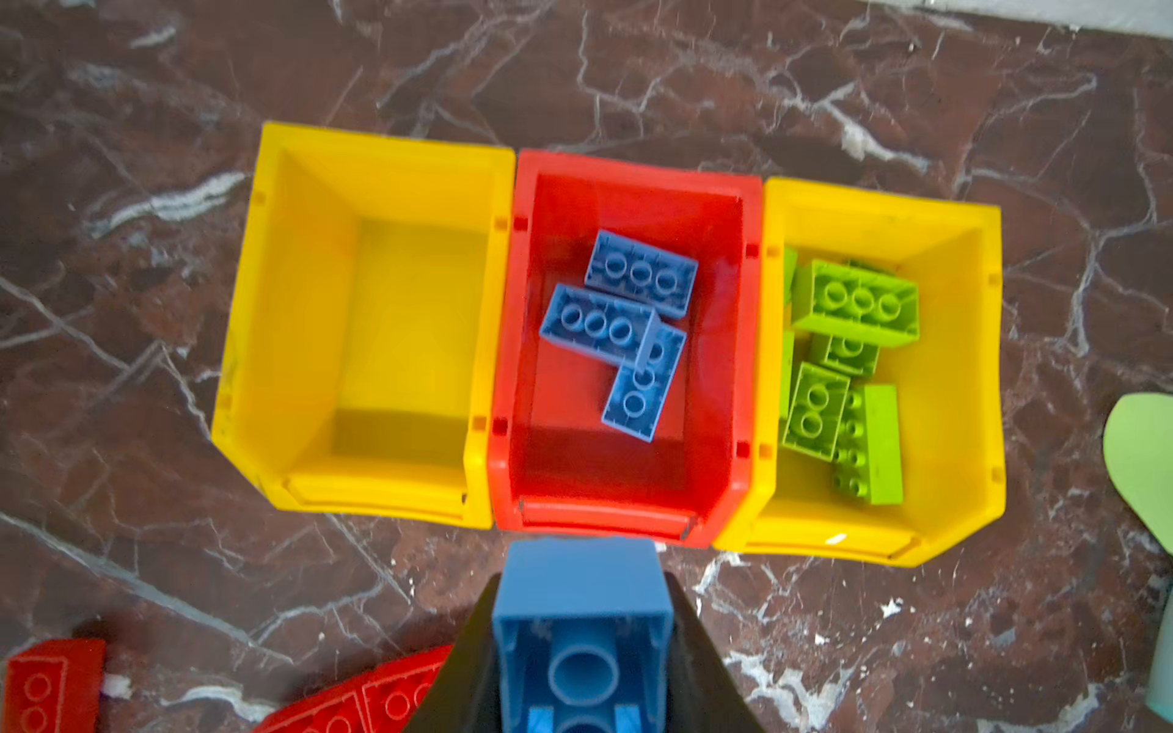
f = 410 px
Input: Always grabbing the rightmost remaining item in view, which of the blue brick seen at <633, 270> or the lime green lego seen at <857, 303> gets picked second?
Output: the blue brick
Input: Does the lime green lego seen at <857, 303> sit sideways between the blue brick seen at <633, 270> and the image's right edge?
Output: yes
